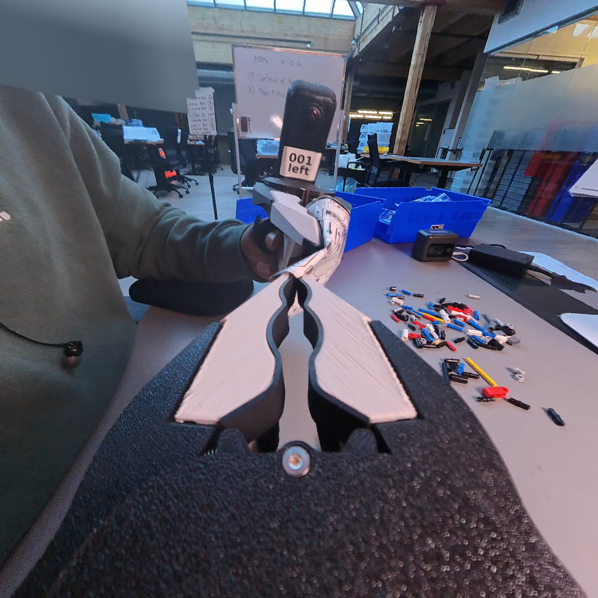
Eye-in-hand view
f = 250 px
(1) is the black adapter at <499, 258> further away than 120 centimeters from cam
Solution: Nope
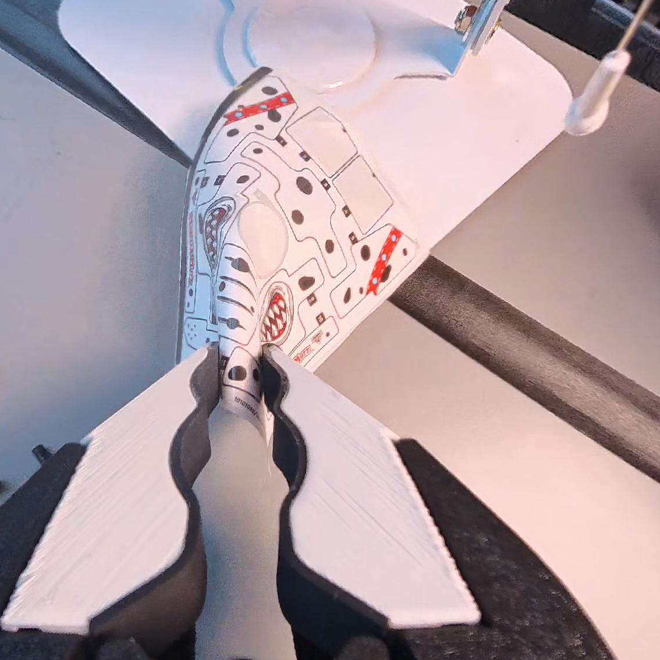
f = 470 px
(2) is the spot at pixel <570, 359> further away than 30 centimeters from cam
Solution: Nope
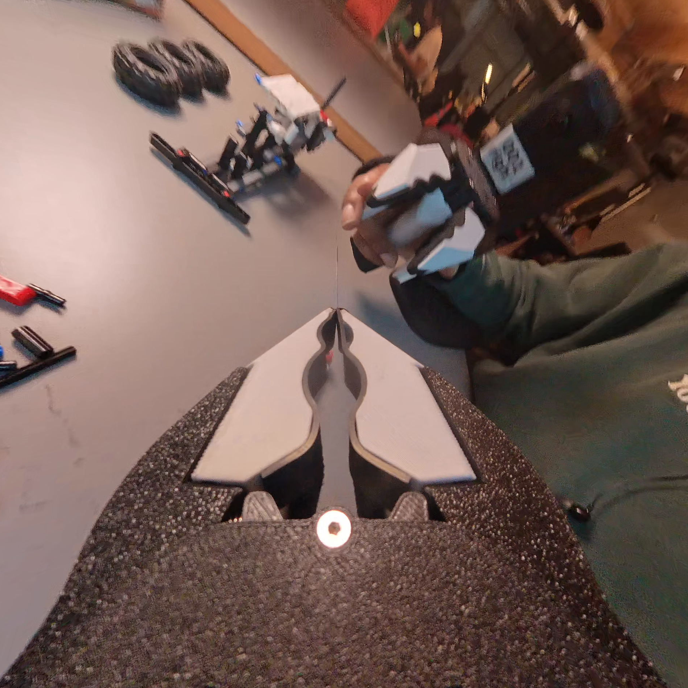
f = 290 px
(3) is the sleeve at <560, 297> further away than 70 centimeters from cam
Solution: Nope
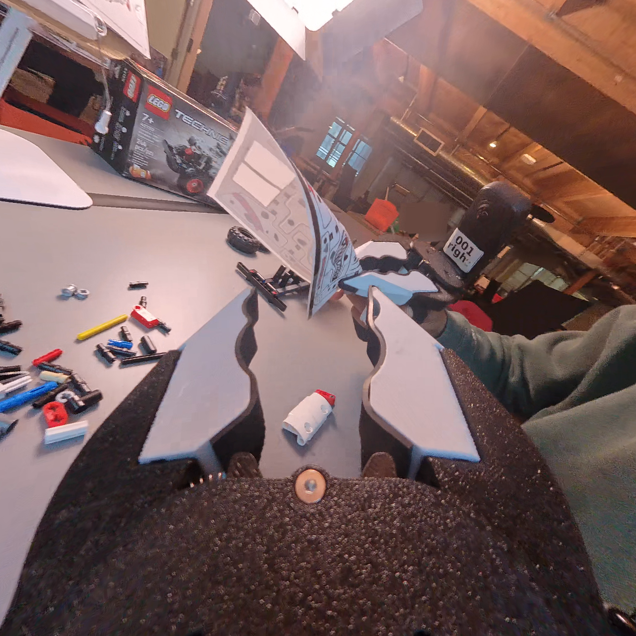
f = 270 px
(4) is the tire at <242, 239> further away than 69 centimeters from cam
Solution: Nope
